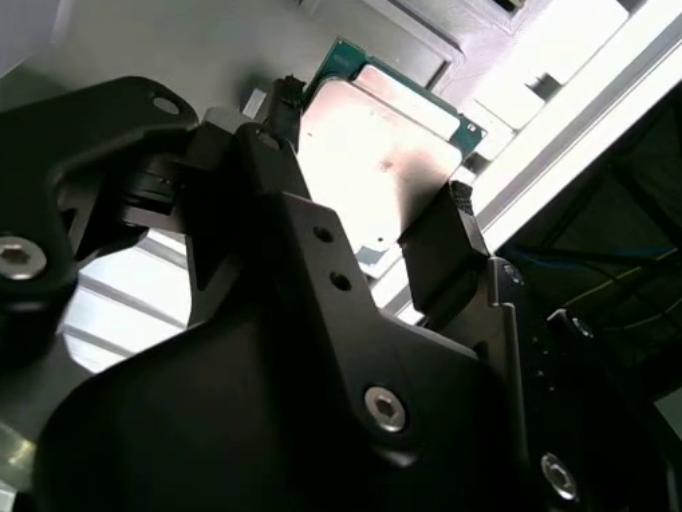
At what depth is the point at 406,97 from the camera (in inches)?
5.74

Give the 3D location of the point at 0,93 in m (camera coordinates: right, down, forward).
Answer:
(-0.130, -0.062, 0.200)

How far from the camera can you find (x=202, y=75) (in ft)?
0.657

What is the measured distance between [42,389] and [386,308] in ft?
0.763

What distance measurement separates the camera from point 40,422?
0.195 ft

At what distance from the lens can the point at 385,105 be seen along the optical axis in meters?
0.144

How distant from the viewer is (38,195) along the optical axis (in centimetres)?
7.2

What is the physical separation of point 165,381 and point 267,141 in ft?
0.218

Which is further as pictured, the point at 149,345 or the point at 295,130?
the point at 149,345

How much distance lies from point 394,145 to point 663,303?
1.539 metres

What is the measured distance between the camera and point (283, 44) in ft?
0.641

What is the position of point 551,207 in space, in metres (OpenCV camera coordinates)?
(0.469, -0.108, 1.205)

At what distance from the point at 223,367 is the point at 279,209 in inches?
1.24

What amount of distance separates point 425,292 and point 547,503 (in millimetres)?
83

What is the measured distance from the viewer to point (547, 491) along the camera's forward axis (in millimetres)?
73

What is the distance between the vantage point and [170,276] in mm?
267

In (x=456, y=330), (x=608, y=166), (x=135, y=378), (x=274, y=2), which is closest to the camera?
(x=135, y=378)

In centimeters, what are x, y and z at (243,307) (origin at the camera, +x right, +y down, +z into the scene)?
(-1.6, 0.8, 8.4)

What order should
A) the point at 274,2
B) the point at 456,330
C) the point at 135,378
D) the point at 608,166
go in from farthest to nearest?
1. the point at 608,166
2. the point at 274,2
3. the point at 456,330
4. the point at 135,378

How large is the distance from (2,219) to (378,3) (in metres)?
0.150

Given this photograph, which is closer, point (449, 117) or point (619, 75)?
point (449, 117)

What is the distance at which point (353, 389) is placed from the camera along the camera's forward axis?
68mm

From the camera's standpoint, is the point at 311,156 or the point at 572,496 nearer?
the point at 572,496
